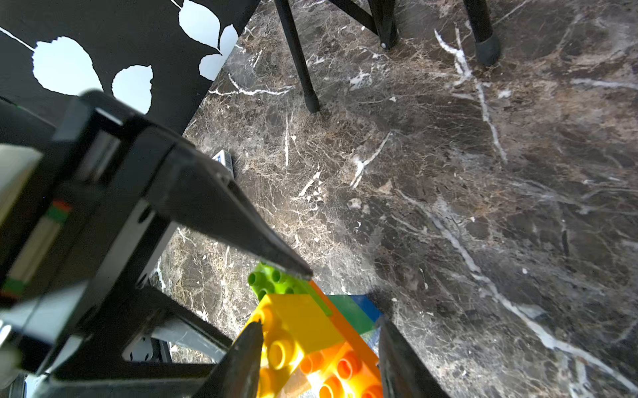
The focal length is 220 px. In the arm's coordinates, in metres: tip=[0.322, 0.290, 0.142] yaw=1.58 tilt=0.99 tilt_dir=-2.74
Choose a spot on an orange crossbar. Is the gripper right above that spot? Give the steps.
Orange crossbar: pixel (345, 372)
Spot straight below the gripper: (343, 328)
Offset right in the image ≈ 0.000 m
Offset up in the image ≈ -0.018 m
Image right, in the arm's axes = (cos(yaw), sin(yaw)) = (cos(1.58), sin(1.58)) = (-0.009, 1.000)
Image up, in the arm's axes = (-sin(yaw), cos(yaw)) = (-1.000, -0.009)
Move = offset right * image right + offset up * image up = 0.000 * (-0.009, 1.000) + (-0.018) * (-1.000, -0.009) = (0.018, 0.000) m
Target = tip + move = (0.322, 0.290) + (0.018, 0.000) = (0.340, 0.290) m
Length of the move = sqrt(0.018^2 + 0.000^2) = 0.018 m
Lined up (within 0.02 m)? 0.018 < 0.02, so yes
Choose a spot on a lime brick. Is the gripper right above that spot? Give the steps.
Lime brick: pixel (272, 280)
Spot straight below the gripper: (343, 328)
Offset right in the image ≈ -0.049 m
Offset up in the image ≈ 0.024 m
Image right, in the arm's axes = (cos(yaw), sin(yaw)) = (cos(1.58), sin(1.58)) = (-0.009, 1.000)
Image up, in the arm's axes = (-sin(yaw), cos(yaw)) = (-1.000, -0.009)
Move = offset right * image right + offset up * image up = -0.049 * (-0.009, 1.000) + 0.024 * (-1.000, -0.009) = (-0.024, -0.049) m
Target = tip + move = (0.322, 0.290) + (-0.024, -0.049) = (0.298, 0.241) m
Length of the move = sqrt((-0.024)^2 + (-0.049)^2) = 0.055 m
Lined up (within 0.02 m)? 0.055 >= 0.02, so no
